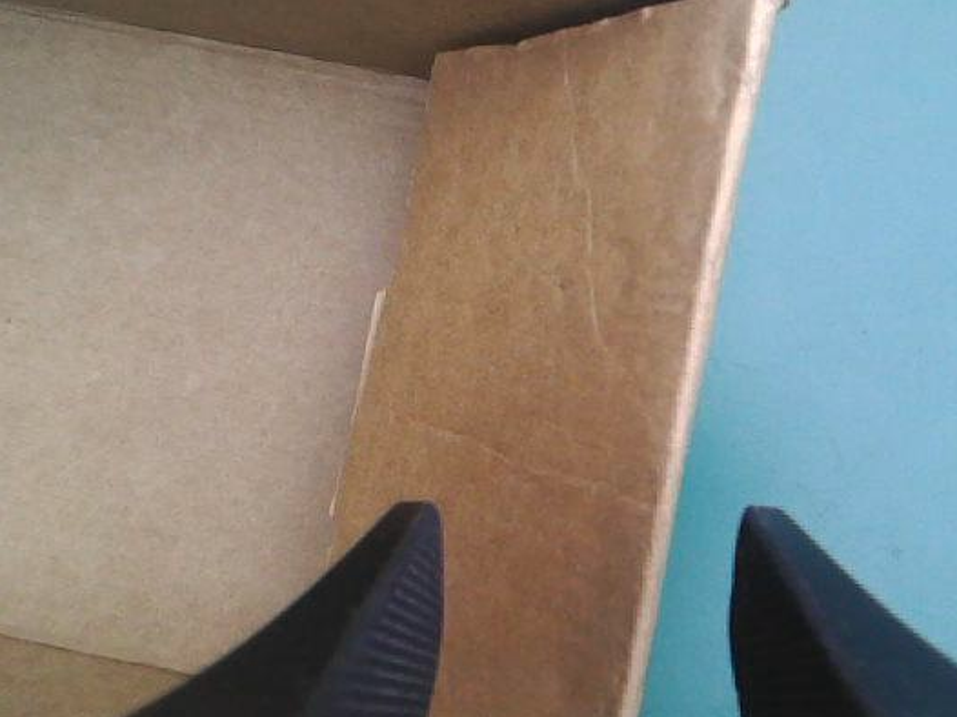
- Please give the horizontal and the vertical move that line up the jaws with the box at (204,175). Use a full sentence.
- The sideways and vertical offset from the gripper's axis to the box at (204,175) is 10.3 centimetres left and 2.6 centimetres up.
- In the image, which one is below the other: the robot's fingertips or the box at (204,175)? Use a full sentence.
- In the image, the robot's fingertips are below the box at (204,175).
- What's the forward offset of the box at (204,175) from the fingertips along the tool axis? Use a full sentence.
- The approach depth from the fingertips to the box at (204,175) is about 14.2 centimetres.
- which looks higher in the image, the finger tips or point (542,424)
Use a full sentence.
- Point (542,424) is higher in the image.
